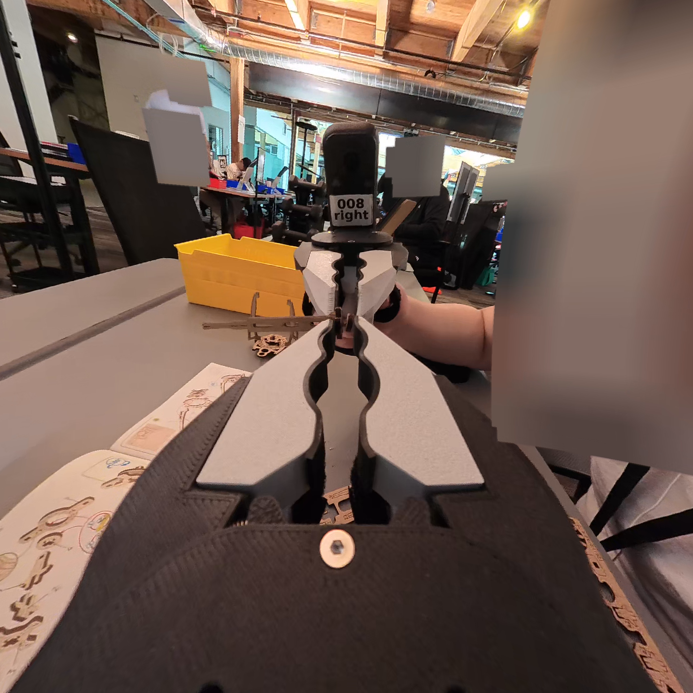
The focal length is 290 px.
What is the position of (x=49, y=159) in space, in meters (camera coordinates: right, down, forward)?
(-1.759, -1.108, 1.725)

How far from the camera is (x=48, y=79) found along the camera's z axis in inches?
192.02

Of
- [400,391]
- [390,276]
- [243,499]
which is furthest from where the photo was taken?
[390,276]

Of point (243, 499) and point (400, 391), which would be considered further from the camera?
point (400, 391)

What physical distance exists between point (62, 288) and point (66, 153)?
84.19 inches

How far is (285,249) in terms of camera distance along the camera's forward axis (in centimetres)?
66.9

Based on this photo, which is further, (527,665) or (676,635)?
(676,635)

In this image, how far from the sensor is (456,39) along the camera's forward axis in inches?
183.63

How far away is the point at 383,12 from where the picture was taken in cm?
372.5

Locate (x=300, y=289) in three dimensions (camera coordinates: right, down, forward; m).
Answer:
(-0.080, -0.098, 0.504)

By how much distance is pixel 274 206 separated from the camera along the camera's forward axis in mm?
4968

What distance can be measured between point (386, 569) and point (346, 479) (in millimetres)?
228

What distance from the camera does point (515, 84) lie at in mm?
4851

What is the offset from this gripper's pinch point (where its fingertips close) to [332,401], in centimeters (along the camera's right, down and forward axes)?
(-1.7, 8.1, 20.3)

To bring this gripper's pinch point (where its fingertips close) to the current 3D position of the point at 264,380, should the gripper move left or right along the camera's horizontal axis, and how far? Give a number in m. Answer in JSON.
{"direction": "left", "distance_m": 0.026}

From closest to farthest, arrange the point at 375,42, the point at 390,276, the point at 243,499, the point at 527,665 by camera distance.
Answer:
the point at 527,665 < the point at 243,499 < the point at 390,276 < the point at 375,42

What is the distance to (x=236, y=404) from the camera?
0.278 ft

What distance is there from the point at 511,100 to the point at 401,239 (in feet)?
16.00

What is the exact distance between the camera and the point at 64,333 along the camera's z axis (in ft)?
1.25

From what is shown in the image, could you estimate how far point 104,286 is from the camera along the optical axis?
535 mm

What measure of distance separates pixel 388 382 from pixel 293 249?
63.5 centimetres

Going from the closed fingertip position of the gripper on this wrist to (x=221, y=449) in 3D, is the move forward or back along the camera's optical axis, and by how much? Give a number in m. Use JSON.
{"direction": "back", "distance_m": 0.081}

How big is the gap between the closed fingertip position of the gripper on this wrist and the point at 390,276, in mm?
59

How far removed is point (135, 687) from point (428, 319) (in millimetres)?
399

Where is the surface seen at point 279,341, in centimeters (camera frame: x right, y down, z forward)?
(-9.9, -0.7, 43.1)

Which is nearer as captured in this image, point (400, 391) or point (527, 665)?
point (527, 665)

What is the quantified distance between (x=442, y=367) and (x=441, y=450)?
0.40m
